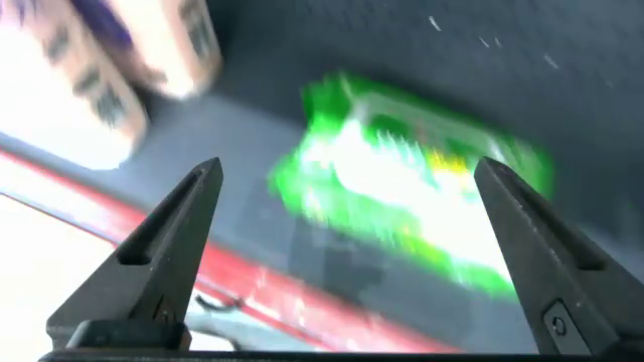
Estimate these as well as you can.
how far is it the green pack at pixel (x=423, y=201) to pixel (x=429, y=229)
Somewhere around 2.1 cm.
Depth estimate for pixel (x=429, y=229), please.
It's roughly 23.5 cm from the lens.
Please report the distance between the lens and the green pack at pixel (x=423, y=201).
I'd say 23.7 cm.
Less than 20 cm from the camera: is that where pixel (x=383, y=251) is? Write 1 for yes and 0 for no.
0
